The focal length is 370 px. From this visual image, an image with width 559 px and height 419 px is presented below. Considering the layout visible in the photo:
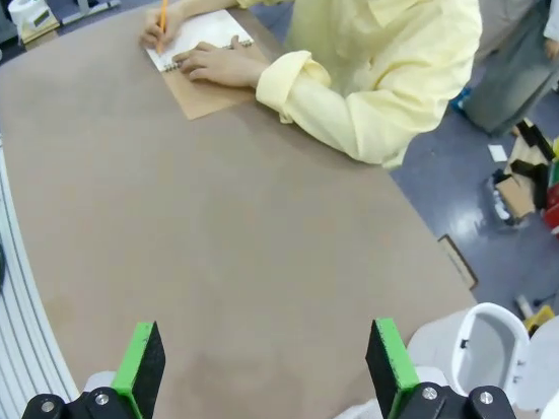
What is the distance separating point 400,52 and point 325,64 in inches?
10.87

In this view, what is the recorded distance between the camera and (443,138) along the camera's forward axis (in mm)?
1965

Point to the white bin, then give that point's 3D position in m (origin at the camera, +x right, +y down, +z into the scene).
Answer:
[494,354], at (0.318, 0.209, 0.448)

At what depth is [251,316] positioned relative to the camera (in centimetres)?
48.7

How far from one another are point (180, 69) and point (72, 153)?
259 mm

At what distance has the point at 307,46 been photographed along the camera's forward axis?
0.818 metres

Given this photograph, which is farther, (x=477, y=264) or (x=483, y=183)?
(x=483, y=183)

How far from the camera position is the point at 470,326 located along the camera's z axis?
0.394 m

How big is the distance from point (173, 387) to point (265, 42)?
0.670m

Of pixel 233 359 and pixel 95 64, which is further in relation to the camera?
pixel 95 64

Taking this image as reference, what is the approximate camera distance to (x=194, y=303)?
48.1 centimetres

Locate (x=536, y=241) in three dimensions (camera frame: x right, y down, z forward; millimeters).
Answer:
(1487, 169, 1766)

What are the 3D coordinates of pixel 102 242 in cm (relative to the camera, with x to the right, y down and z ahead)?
(-25.8, 4.7, 49.5)

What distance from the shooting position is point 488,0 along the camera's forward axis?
1.321 meters

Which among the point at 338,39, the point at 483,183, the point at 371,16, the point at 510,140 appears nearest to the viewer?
the point at 371,16

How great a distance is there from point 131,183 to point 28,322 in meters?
0.327

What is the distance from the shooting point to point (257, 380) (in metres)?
0.448

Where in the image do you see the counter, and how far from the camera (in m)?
(201, 228), 0.530 m

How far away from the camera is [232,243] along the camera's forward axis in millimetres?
528
